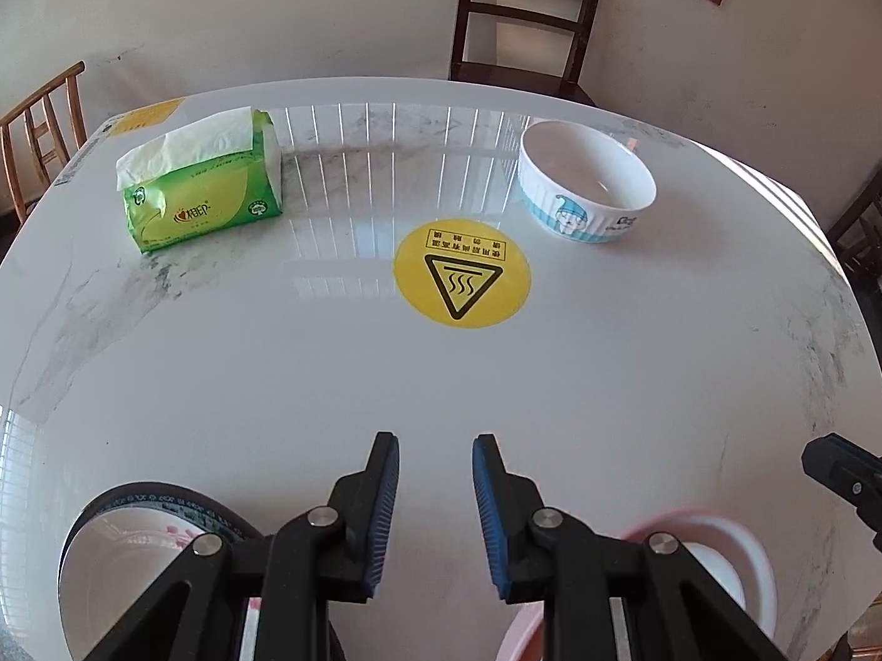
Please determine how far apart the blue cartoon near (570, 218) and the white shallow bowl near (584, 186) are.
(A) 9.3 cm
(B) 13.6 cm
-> A
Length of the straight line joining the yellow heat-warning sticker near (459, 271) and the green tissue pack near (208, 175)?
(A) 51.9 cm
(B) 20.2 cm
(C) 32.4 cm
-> B
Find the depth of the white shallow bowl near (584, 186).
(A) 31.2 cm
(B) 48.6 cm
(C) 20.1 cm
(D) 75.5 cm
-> A
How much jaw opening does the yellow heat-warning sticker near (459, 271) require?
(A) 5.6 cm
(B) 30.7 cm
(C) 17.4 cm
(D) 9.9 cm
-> D
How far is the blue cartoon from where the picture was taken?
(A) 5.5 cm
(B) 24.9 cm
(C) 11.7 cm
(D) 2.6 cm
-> B
